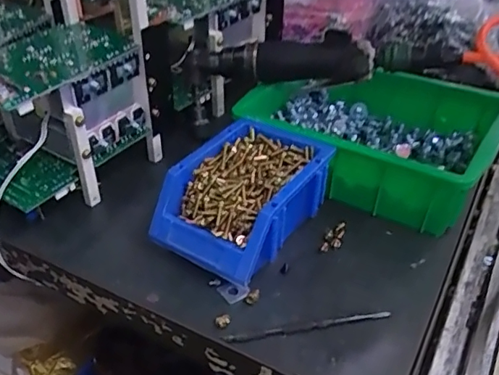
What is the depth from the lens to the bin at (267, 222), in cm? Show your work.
Edges: (275, 127), (202, 268)
Physical size across the view ≈ 14.6 cm
Size in the image = √((275 - 202)² + (268 - 127)²) = 159 px
Focal length ≈ 520 px
Depth = focal length · physical size / size in the image = 520 · 14.6 / 159 = 47.7 cm
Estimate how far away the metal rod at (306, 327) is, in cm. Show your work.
Edges: (226, 341), (391, 313)
Physical size across the view ≈ 13.1 cm
Size in the image = √((391 - 226)² + (341 - 313)²) = 167 px
Depth = focal length · physical size / size in the image = 520 · 13.1 / 167 = 40.8 cm
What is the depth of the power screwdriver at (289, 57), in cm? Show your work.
Edges: (185, 60), (370, 60)
Physical size across the view ≈ 20.1 cm
Size in the image = 370 - 185 = 185 px
Depth = focal length · physical size / size in the image = 520 · 20.1 / 185 = 56.5 cm
